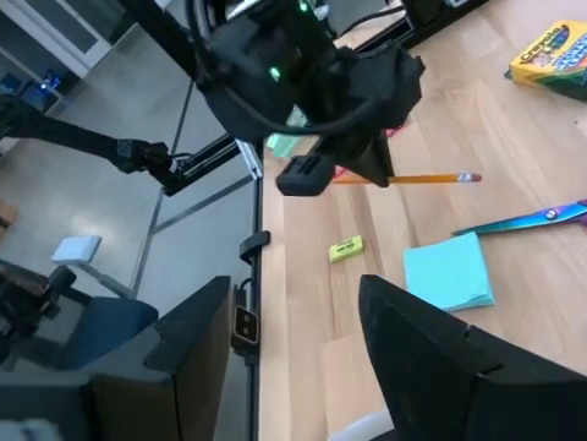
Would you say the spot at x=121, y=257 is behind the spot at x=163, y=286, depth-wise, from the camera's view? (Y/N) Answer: Y
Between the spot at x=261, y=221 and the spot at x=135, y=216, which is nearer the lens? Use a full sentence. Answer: Comparing how far the spot at x=135, y=216 and the spot at x=261, y=221 are from the camera, the nearer is the spot at x=261, y=221.
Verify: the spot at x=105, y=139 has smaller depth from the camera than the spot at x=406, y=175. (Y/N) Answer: N
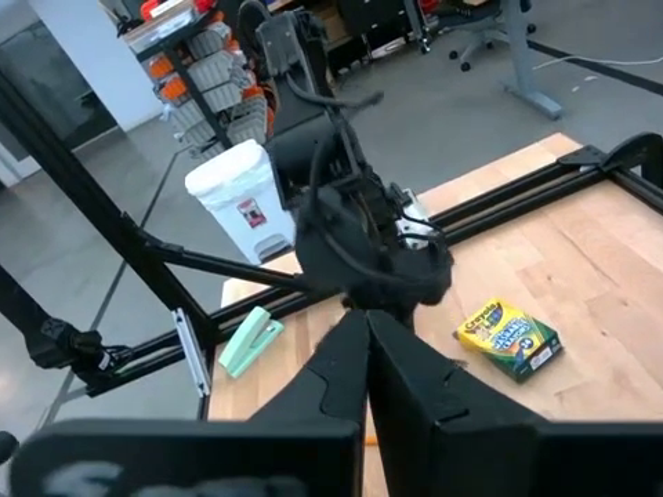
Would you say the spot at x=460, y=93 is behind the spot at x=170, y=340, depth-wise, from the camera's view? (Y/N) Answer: Y
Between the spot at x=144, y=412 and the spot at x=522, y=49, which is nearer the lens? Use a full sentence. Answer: Comparing how far the spot at x=522, y=49 and the spot at x=144, y=412 are from the camera, the nearer is the spot at x=144, y=412.
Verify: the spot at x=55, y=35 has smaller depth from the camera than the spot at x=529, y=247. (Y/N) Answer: N
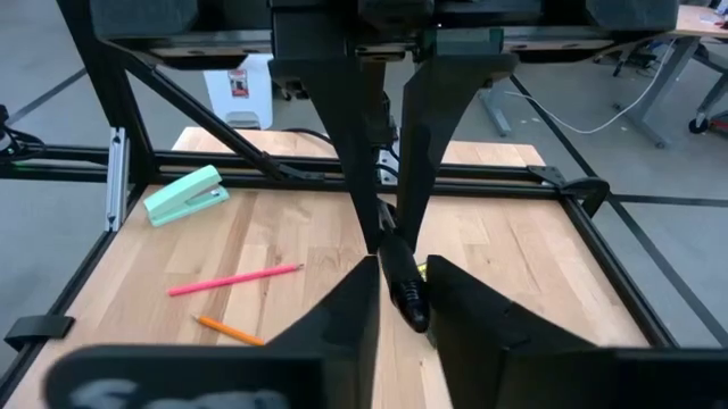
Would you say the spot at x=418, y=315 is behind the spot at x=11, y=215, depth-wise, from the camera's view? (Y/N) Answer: N
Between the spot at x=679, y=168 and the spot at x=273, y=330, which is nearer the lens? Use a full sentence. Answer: Comparing how far the spot at x=273, y=330 and the spot at x=679, y=168 are from the camera, the nearer is the spot at x=273, y=330.
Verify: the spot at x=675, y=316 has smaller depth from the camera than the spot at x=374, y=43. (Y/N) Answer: N
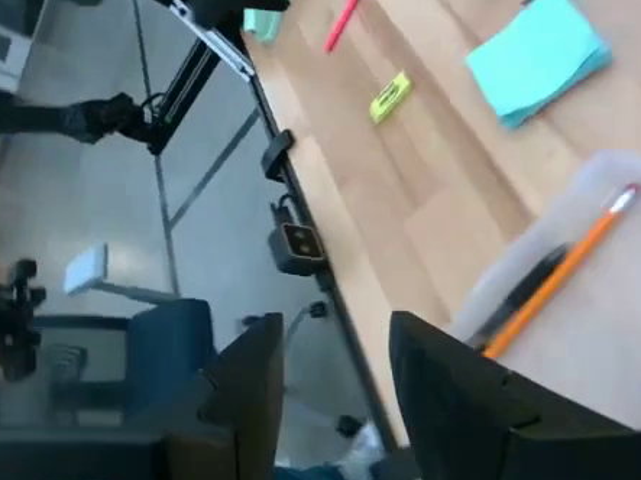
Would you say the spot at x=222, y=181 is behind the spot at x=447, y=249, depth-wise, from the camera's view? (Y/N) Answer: Y
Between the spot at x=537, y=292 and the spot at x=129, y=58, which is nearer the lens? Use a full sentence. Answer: Comparing how far the spot at x=129, y=58 and the spot at x=537, y=292 are from the camera, the nearer is the spot at x=537, y=292.
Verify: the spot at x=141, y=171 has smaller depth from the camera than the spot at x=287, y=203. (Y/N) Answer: N
